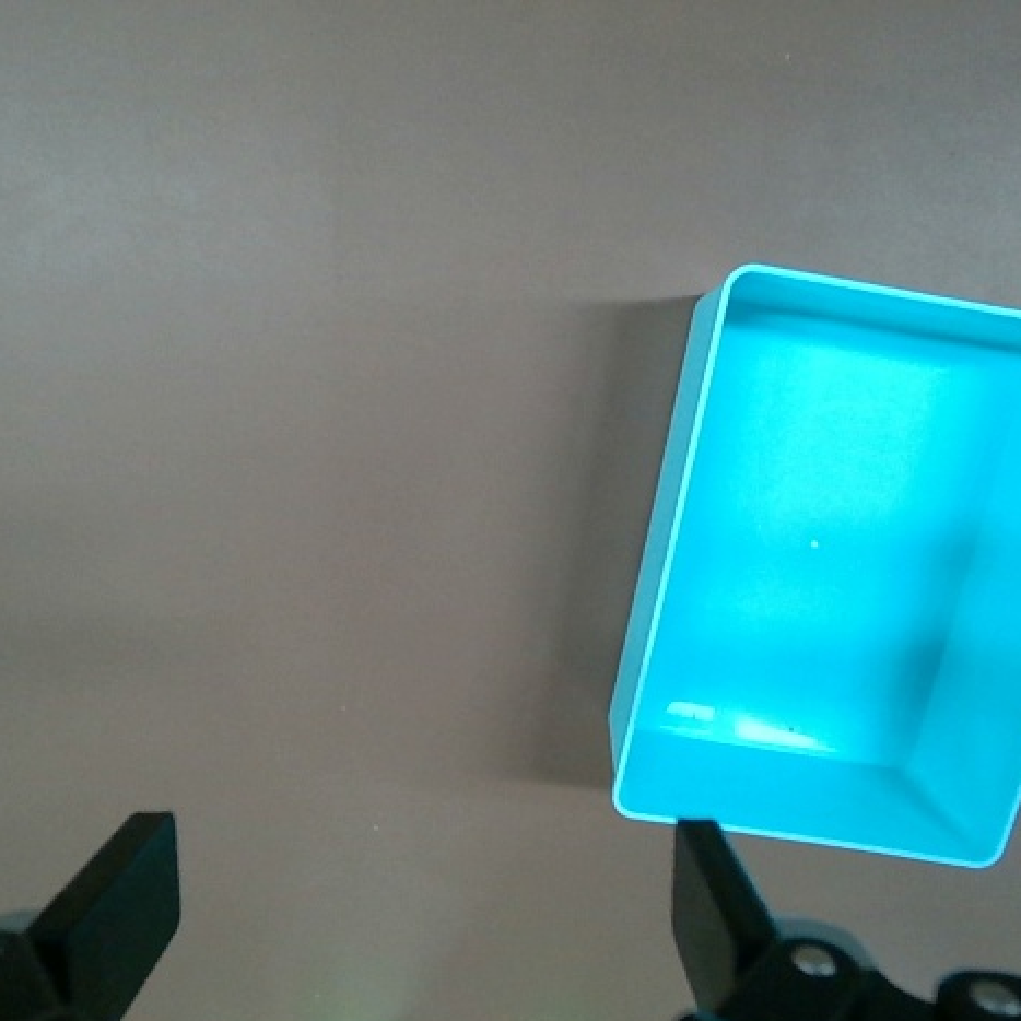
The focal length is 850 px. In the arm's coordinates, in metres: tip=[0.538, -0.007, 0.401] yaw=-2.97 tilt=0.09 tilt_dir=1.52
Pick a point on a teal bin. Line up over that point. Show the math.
Teal bin: at (659, 558)
Spot straight below the gripper: (480, 496)
Error right in the picture ≈ 0.100 m
Error up in the picture ≈ -0.020 m
Picture right, in the arm's axes = (cos(yaw), sin(yaw)) = (cos(-2.97), sin(-2.97)) = (-0.985, -0.171)
Picture up, in the arm's axes = (-sin(yaw), cos(yaw)) = (0.171, -0.985)
Move = error right × picture right + error up × picture up = 0.100 × (-0.985, -0.171) + (-0.020) × (0.171, -0.985) = (-0.102, 0.003) m
Goal = tip + move = (0.538, -0.007) + (-0.102, 0.003) = (0.436, -0.004) m
Distance to move = √((-0.102)² + 0.003²) = 0.102 m
Lined up already (within 0.02 m)? 0.102 ≥ 0.02, so no
